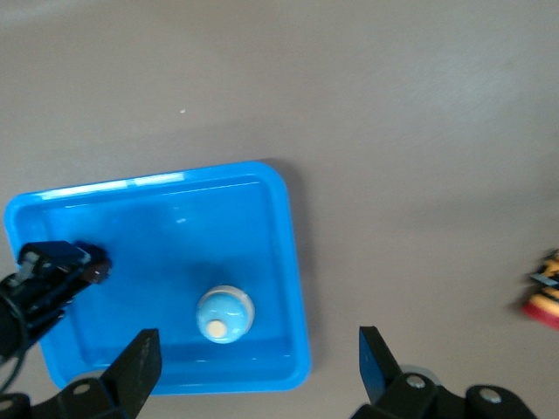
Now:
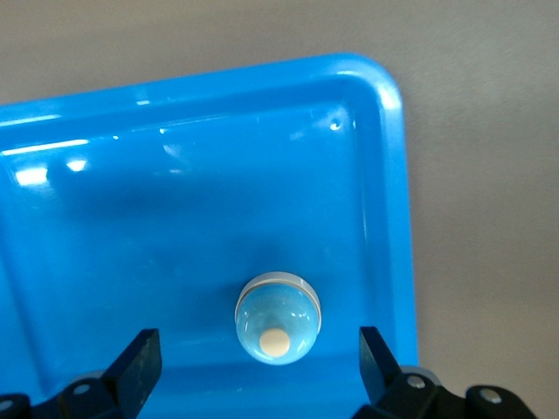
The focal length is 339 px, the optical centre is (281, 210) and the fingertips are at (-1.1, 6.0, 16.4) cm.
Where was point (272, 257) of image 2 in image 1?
[221, 275]
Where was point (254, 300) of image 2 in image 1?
[207, 303]
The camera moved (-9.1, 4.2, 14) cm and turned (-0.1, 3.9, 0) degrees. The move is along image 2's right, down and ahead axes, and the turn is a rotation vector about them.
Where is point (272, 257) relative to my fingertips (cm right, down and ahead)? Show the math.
In image 1: (221, 275)
Lens distortion: small
With the camera's turn undone = (221, 275) rotated by (0.1, -3.9, 0) degrees = (197, 275)
Disparity in x = 197 − 272 = -75 px
Pixels from centre = 197 − 281 = -84 px
Depth = (focal length × move right − pixels from centre × move ahead) ÷ disparity = (339 × (-9.1) − (-84) × 14) ÷ (-75) = (-3084.9 − (-1176)) ÷ (-75) = -1908.9 ÷ (-75) = 25.5 cm
Right of the camera = (x − centre x) × depth ÷ focal length = (272 − 281) × 25.5 ÷ 339 = -0.7 cm
Down from the camera = (y − centre y) × depth ÷ focal length = (257 − 210) × 25.5 ÷ 339 = 3.5 cm
From the fingertips = (right, down, depth) − fingertips = (-0.7, 3.5, 25.5) − (-1.1, 6.0, 16.4) = (0.4, -2.5, 9.1) cm
Between the fingers? no
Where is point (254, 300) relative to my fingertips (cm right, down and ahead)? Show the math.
In image 1: (207, 303)
Lens distortion: small
With the camera's turn undone = (207, 303) rotated by (0.1, -3.9, 0) degrees = (182, 304)
Disparity in x = 182 − 254 = -72 px
Pixels from centre = 182 − 281 = -99 px
Depth = (focal length × move right − pixels from centre × move ahead) ÷ disparity = (339 × (-9.1) − (-99) × 14) ÷ (-72) = (-3084.9 − (-1386)) ÷ (-72) = -1698.9 ÷ (-72) = 23.6 cm
Right of the camera = (x − centre x) × depth ÷ focal length = (254 − 281) × 23.6 ÷ 339 = -1.9 cm
Down from the camera = (y − centre y) × depth ÷ focal length = (300 − 210) × 23.6 ÷ 339 = 6.3 cm
From the fingertips = (right, down, depth) − fingertips = (-1.9, 6.3, 23.6) − (-1.1, 6.0, 16.4) = (-0.8, 0.3, 7.2) cm
Between the fingers? no
